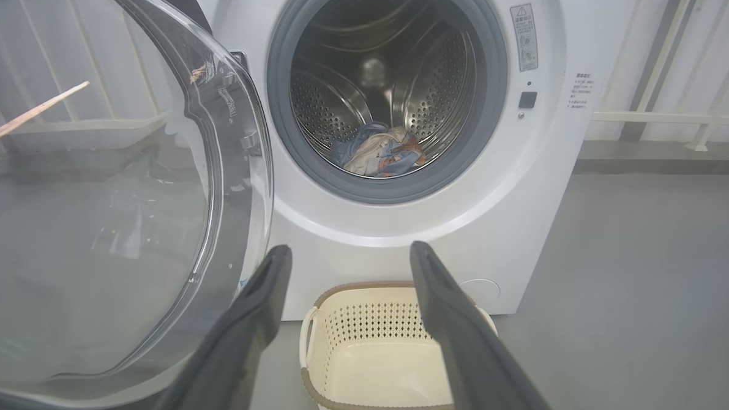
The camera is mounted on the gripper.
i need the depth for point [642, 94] 128.6 cm
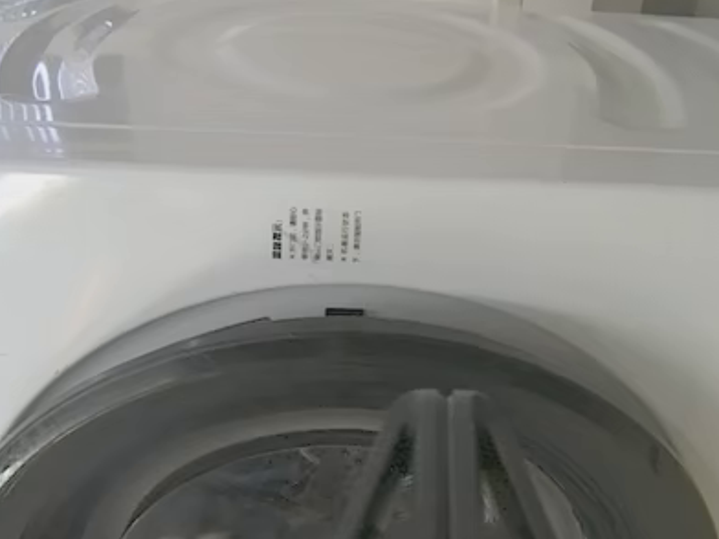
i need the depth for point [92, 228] 44.7 cm
